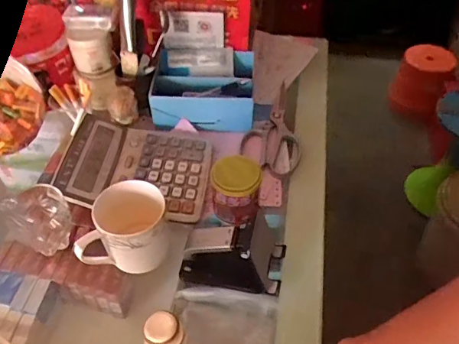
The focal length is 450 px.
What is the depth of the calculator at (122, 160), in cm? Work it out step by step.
Edges: (63, 157), (208, 185)
Physical span: about 20.7 cm
Span in the image = sqrt((208 - 63)^2 + (185 - 157)^2) = 148 px
Distance = focal length * physical span / span in the image = 450 * 20.7 / 148 = 62.9 cm
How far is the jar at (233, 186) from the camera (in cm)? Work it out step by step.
Edges: (236, 155), (236, 226)
Physical span: about 9.0 cm
Span in the image = 226 - 155 = 71 px
Distance = focal length * physical span / span in the image = 450 * 9.0 / 71 = 57.0 cm
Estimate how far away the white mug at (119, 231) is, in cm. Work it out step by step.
Edges: (73, 243), (169, 243)
Physical span: about 11.3 cm
Span in the image = 169 - 73 = 96 px
Distance = focal length * physical span / span in the image = 450 * 11.3 / 96 = 53.0 cm
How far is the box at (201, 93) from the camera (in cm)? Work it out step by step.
Edges: (149, 90), (252, 90)
Physical span: about 16.6 cm
Span in the image = 252 - 149 = 103 px
Distance = focal length * physical span / span in the image = 450 * 16.6 / 103 = 72.5 cm
